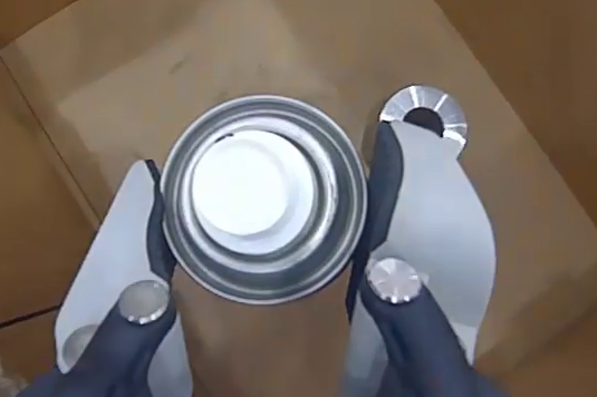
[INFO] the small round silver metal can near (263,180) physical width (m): 0.037
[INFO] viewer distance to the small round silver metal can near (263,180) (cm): 9.3
